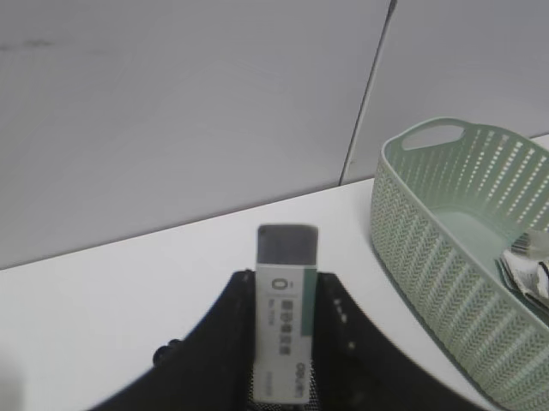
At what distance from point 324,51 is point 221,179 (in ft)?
0.405

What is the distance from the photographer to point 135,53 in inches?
9.49

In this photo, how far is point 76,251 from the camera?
318 millimetres

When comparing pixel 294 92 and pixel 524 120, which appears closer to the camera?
pixel 294 92

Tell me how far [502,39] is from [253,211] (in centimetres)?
26.9

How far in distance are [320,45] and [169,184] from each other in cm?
14.7

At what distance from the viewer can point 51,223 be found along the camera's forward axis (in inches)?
11.50

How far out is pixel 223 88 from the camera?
11.05 inches

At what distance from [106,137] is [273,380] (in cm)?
20.3

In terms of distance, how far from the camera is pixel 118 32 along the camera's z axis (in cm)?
23.0

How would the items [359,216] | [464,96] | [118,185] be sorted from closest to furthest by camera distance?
[118,185]
[359,216]
[464,96]

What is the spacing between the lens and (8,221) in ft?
0.903

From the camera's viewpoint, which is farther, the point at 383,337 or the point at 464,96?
the point at 464,96

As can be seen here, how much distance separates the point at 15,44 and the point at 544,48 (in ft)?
1.471

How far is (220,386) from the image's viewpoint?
0.220 ft

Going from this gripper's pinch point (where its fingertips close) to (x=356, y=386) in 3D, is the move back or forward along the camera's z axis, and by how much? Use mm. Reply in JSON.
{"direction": "back", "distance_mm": 53}

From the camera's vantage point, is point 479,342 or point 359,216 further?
point 359,216

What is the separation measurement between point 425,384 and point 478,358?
0.221 meters

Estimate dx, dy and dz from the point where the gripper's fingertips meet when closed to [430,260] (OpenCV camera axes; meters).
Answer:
(0.096, 0.010, 0.149)

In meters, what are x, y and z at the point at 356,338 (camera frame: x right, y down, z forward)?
(0.016, 0.029, 0.083)

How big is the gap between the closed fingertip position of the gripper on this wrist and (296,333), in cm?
1.2

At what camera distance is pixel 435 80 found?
1.228 ft

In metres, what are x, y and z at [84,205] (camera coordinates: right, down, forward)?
(-0.131, 0.011, 0.294)

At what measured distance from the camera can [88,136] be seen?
0.261 meters

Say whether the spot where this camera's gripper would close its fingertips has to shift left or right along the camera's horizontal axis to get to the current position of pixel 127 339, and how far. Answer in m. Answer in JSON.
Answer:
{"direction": "left", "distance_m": 0.095}

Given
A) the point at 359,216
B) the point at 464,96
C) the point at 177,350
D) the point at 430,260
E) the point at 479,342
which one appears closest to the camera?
the point at 177,350

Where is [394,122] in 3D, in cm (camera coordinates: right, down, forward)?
(10.9, -6.2, 38.6)
